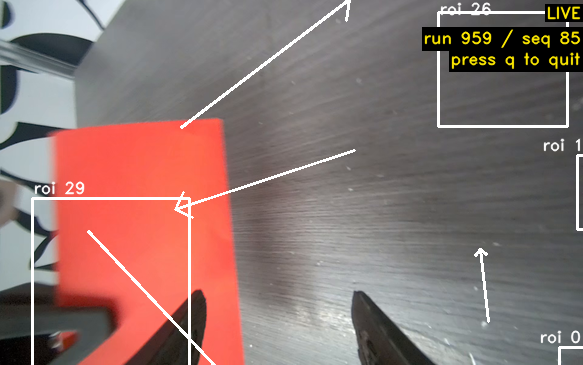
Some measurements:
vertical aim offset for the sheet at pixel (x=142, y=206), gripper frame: 0.016m up
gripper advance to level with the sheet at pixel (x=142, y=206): 0.053m
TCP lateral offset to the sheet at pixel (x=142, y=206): 0.089m to the left
